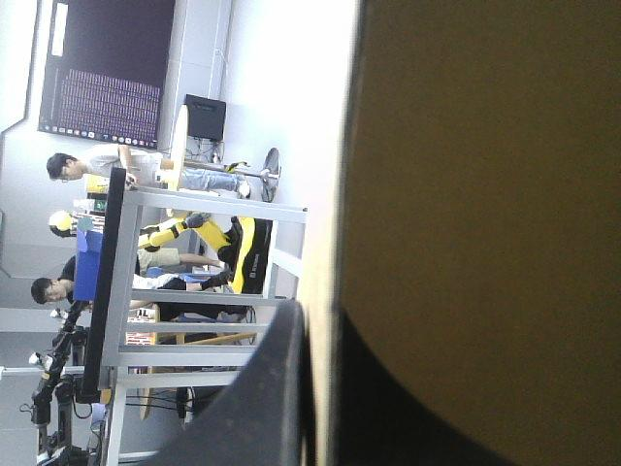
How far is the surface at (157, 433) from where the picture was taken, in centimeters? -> I'd estimate 341.9cm.
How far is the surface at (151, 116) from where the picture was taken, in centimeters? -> I'd estimate 477.1cm.
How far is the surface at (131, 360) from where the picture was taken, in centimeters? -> I'd estimate 132.6cm.
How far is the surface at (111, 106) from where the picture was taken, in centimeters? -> I'd estimate 464.6cm.
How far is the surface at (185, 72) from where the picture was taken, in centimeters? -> I'd estimate 484.4cm.
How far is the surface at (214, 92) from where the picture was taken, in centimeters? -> I'd estimate 495.5cm.
